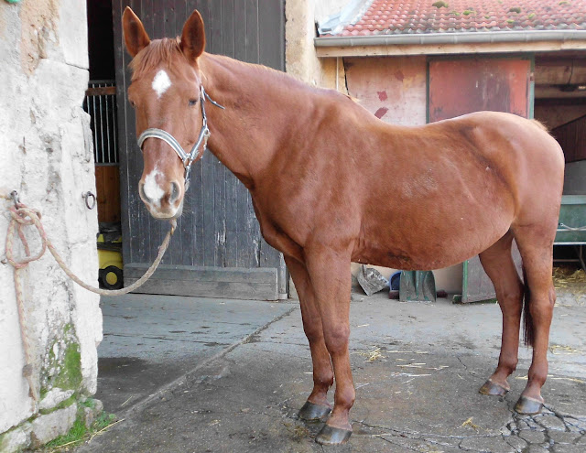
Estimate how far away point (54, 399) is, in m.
2.457
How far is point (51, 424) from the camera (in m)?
2.430
